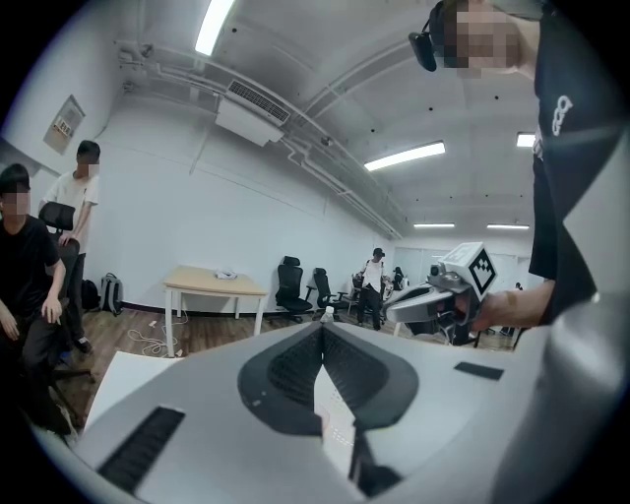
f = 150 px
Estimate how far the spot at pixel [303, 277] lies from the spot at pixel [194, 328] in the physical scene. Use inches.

Around 83.5 in, point to point.

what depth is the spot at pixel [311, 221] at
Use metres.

About 3.129 m from the camera.

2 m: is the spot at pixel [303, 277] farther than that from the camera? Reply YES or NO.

YES

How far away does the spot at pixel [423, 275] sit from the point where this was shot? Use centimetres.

The spot at pixel [423, 275] sits about 449.6 cm away.

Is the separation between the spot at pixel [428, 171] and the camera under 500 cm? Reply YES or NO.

YES

